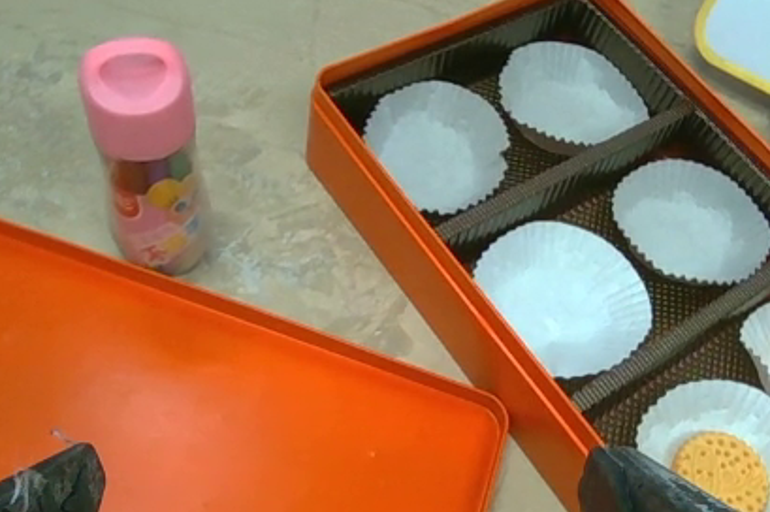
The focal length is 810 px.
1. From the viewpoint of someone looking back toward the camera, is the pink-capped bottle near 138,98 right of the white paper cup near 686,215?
yes
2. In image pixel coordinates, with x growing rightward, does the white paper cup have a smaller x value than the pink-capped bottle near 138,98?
no
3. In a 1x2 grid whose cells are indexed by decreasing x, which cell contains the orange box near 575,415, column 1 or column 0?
column 0
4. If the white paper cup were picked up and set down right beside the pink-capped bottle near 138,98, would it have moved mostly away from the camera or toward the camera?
toward the camera
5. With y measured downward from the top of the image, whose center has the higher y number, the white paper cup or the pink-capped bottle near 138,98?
the white paper cup
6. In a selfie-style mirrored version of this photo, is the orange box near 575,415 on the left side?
yes
